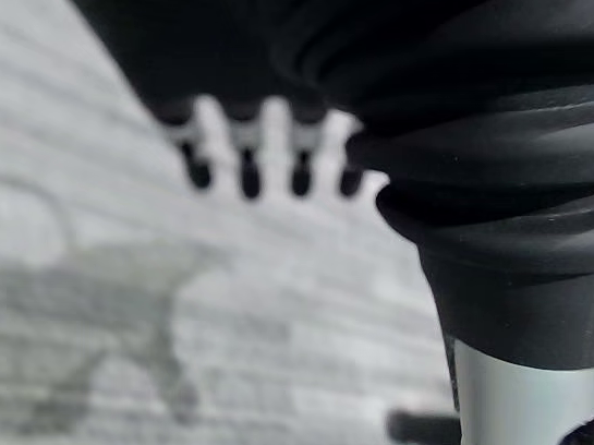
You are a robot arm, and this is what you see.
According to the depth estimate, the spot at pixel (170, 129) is 13.0 cm from the camera.
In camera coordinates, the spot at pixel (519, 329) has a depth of 8.1 cm.
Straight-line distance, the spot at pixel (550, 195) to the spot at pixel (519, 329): 3.6 cm.
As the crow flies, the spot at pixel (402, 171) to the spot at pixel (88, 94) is 39.4 cm.
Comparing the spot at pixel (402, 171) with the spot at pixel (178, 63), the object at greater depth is the spot at pixel (178, 63).
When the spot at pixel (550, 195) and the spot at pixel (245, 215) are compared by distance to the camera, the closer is the spot at pixel (550, 195).
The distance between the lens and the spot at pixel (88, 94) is 36.4 cm.
